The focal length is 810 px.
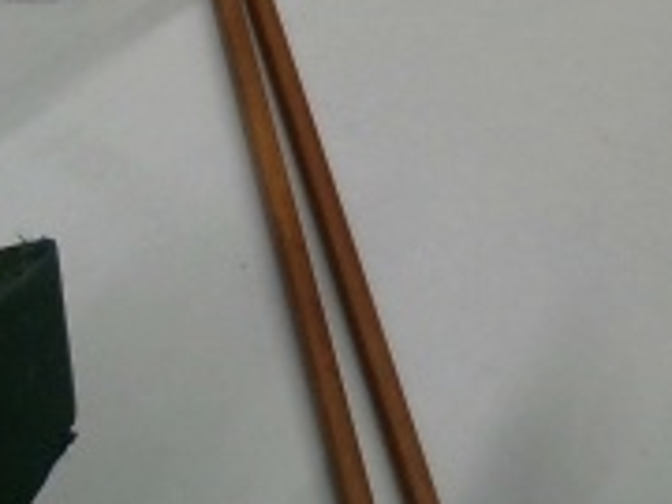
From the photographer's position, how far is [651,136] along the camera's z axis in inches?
8.61

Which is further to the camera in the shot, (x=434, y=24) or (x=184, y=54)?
(x=434, y=24)

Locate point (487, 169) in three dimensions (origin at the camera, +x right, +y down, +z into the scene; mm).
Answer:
(39, -21, 203)

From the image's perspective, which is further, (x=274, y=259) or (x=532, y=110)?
(x=532, y=110)

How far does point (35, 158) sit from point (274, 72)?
63mm

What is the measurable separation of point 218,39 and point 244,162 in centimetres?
4.6

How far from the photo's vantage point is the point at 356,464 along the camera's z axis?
14.9 cm

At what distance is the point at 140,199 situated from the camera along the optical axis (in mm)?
185

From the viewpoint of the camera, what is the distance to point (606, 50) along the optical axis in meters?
0.240

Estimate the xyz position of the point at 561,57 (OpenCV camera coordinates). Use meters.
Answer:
(0.067, -0.058, 0.235)

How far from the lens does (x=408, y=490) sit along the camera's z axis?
0.148 m

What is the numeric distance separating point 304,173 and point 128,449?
0.076m

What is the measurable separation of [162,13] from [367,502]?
0.481ft

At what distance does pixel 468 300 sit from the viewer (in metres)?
0.178

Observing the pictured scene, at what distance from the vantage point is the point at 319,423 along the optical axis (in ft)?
0.513

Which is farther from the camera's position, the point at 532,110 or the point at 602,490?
the point at 532,110

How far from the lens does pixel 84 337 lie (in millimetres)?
162
